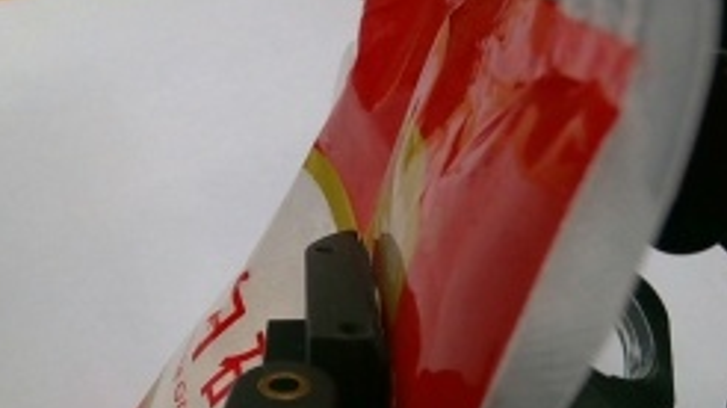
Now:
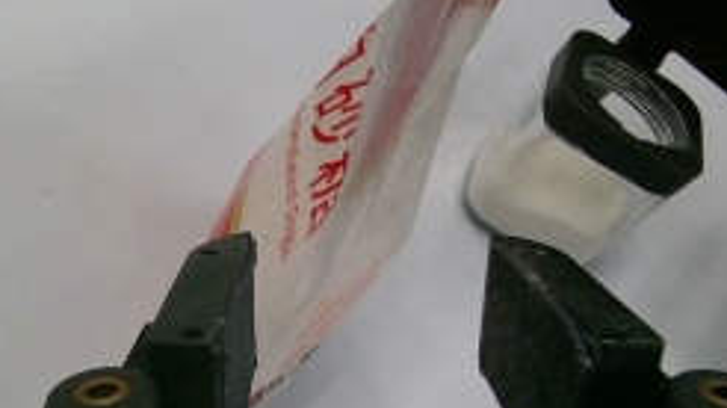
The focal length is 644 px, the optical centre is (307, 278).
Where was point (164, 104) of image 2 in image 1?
[41, 309]
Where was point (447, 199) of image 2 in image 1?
hidden
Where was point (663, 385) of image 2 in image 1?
on the gripper
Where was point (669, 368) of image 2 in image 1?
out of view
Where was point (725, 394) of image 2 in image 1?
on the gripper
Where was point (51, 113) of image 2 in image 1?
out of view
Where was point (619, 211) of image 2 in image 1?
out of view
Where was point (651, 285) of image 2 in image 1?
out of view
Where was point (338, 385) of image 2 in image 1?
out of view
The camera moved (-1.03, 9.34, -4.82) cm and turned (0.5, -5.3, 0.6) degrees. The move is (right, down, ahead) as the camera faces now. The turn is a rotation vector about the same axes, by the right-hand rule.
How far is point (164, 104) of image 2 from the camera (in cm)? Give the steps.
Same point in image 1: (41, 309)
Lens distortion: small
Without the rotation = (41, 309) rotated by (-0.5, 5.3, -0.6) degrees = (109, 316)
Disparity in y = 316 - 104 = 212 px
Pixels from centre = 316 - 278 = 38 px
Depth = (focal length * move down - pixels from centre * move ahead) / disparity = (644 * 9.34 - 38 * (-4.82)) / 212 = (6014.96 - (-183.16)) / 212 = 6198.12 / 212 = 29.2 cm
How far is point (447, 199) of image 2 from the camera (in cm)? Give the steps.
Same point in image 1: hidden, so can't triangulate
Estimated depth: about 32.8 cm
